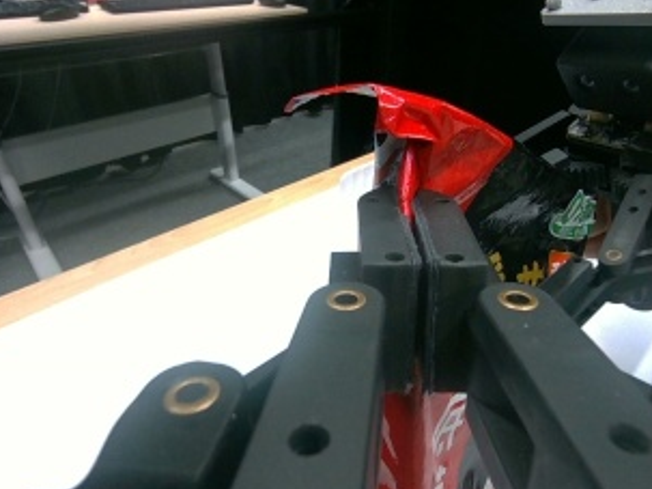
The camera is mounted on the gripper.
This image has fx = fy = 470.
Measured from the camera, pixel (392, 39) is 132.5 cm away.
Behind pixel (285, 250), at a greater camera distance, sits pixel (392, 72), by 88.4 cm.
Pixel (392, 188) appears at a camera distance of 11.9 cm.
